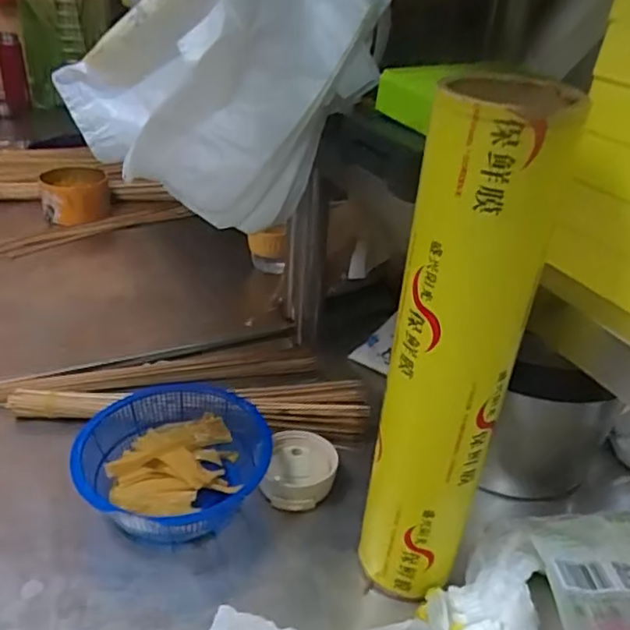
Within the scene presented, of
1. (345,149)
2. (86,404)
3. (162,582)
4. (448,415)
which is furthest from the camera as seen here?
(86,404)

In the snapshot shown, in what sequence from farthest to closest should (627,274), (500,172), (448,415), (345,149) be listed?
(345,149)
(448,415)
(627,274)
(500,172)

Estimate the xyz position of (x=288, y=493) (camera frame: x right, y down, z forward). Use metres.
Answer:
(-0.025, 0.173, 0.595)

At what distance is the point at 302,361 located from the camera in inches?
31.21

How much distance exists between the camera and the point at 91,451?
1.937ft

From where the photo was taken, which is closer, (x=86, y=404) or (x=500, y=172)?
(x=500, y=172)

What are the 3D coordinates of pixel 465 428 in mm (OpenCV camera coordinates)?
(105, 79, 427)

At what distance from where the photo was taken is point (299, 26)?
23.90 inches

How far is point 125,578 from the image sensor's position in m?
0.535

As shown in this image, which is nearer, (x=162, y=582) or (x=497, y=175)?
(x=497, y=175)

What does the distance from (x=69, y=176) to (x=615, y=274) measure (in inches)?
39.93

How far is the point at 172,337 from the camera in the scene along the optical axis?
35.95 inches

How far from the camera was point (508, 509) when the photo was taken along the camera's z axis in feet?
2.120

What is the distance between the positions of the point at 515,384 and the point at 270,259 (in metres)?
0.532

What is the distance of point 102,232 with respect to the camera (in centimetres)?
104.0

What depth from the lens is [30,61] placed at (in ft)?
4.959

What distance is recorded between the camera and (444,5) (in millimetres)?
815

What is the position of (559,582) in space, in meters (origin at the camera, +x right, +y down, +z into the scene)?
(0.185, 0.203, 0.466)

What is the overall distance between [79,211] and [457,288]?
879 millimetres

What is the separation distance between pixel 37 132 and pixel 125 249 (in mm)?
816

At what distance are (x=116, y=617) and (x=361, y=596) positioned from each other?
8.10 inches

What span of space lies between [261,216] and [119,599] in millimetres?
371

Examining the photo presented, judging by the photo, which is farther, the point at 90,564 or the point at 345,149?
the point at 345,149
